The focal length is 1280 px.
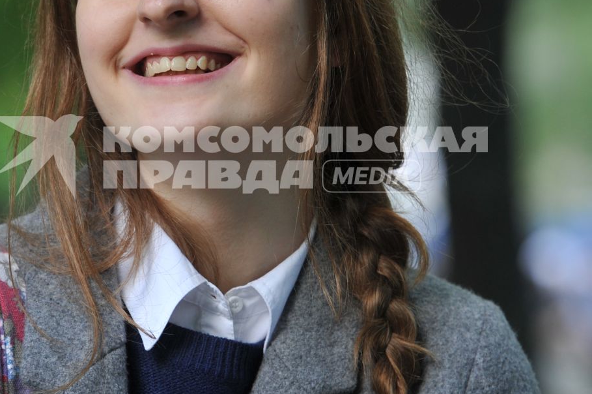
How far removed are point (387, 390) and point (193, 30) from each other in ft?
2.43

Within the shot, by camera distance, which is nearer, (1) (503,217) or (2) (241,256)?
(2) (241,256)

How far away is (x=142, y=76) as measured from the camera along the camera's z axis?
2.29 metres

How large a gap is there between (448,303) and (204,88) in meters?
0.66

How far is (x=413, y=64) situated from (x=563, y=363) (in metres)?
17.9

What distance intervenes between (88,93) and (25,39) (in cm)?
49

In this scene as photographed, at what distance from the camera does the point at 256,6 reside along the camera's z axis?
229 cm

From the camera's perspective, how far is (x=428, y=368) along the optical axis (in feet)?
7.86

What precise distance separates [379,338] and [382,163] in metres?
0.44

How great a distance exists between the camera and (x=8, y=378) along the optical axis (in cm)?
216

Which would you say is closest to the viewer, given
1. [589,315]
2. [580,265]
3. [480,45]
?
[480,45]

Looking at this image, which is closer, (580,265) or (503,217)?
(503,217)

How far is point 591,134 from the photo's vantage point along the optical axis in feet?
101

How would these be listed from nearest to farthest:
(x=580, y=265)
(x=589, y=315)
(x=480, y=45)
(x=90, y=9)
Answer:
(x=90, y=9)
(x=480, y=45)
(x=589, y=315)
(x=580, y=265)

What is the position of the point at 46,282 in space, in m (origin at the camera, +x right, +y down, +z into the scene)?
(-0.45, 0.15, 2.30)

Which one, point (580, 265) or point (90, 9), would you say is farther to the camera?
point (580, 265)

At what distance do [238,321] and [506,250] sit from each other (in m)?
4.40

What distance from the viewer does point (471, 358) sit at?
7.86 feet

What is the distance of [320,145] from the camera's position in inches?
99.4

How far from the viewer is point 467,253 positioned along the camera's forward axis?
21.7ft

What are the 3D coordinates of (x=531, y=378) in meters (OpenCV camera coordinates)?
(0.45, 0.35, 2.48)

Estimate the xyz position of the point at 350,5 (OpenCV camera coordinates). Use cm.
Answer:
(10, -37, 248)

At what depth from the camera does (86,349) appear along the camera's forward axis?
2217mm
